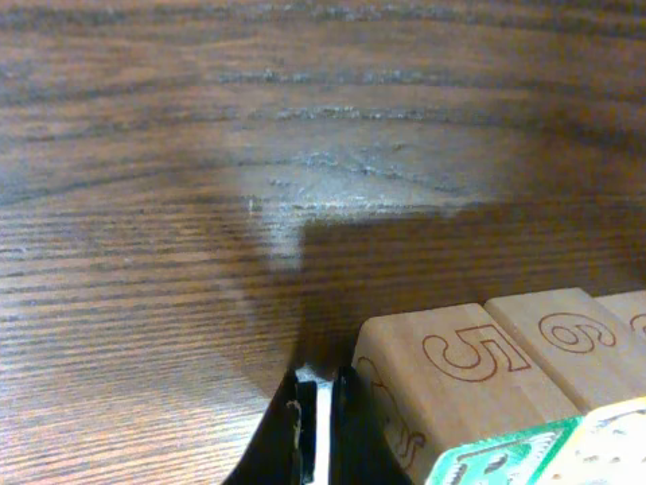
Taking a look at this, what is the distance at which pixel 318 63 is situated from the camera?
0.198ft

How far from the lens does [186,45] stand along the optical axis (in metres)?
0.053

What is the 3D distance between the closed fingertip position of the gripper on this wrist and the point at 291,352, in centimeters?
1.3

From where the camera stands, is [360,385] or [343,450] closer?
[343,450]

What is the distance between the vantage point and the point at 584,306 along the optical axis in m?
0.105

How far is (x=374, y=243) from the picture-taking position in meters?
0.081

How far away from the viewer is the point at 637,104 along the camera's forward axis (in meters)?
0.084

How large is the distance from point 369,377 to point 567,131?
6.1 centimetres

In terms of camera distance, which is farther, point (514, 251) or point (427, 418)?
point (514, 251)

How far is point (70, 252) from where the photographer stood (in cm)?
6.3

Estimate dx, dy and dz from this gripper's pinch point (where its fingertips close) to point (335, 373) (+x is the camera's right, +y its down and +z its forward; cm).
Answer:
(0.7, -0.4, 0.4)

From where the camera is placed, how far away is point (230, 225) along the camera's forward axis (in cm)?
6.9

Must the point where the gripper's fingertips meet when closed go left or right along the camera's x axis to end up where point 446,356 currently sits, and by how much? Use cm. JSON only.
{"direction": "right", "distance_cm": 2.9}

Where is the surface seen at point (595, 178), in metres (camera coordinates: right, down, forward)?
(0.056, -0.013, 0.092)

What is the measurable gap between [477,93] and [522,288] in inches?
2.08

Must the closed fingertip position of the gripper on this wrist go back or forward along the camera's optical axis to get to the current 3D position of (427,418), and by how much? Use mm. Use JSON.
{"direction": "back", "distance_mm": 20}

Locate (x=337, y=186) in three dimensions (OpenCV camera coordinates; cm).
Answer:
(0.2, -0.9, 7.2)

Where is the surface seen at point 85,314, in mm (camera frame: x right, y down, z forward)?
(-39, 12, 69)

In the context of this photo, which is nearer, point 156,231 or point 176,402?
point 156,231

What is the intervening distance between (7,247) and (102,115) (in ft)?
0.078

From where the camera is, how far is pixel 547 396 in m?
0.082

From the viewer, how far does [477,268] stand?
9.5 cm

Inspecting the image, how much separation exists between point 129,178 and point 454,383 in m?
0.066

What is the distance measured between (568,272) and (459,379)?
0.045 m

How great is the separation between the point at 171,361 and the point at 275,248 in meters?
0.030
